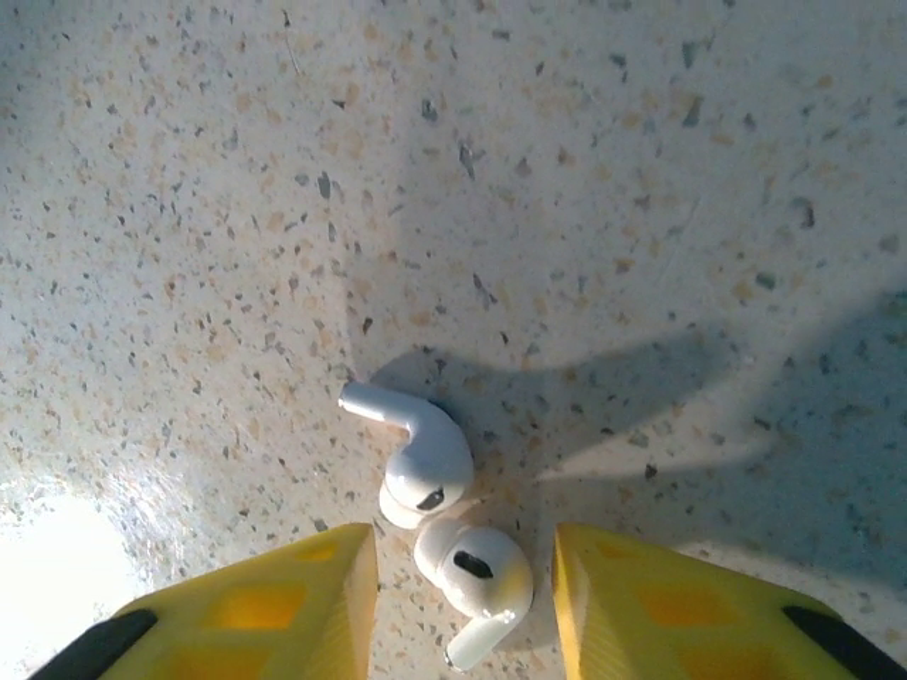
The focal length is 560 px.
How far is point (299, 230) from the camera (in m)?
0.116
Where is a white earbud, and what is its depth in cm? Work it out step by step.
Location: (483, 573)
Edges: (460, 522), (497, 644)
Apparent span = sqrt((497 - 460)^2 + (644 - 522)^2) = 127 px
Real span ≈ 2.4 cm
Depth = focal length * real span / apparent span = 560 * 2.4 / 127 = 10.6 cm
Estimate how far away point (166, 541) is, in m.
0.148
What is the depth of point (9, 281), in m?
0.163
